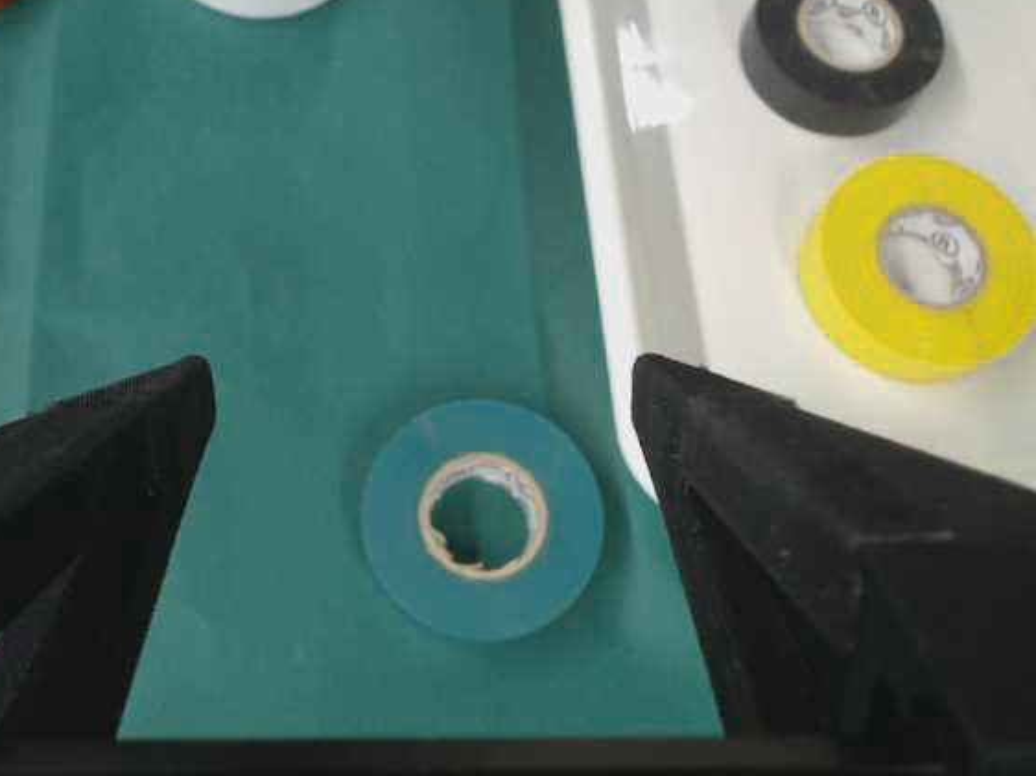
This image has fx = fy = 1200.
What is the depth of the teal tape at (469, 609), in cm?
35.0
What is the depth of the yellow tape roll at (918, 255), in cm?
40.9
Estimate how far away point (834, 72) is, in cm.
40.4
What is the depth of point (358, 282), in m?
0.386
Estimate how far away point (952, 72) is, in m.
0.430
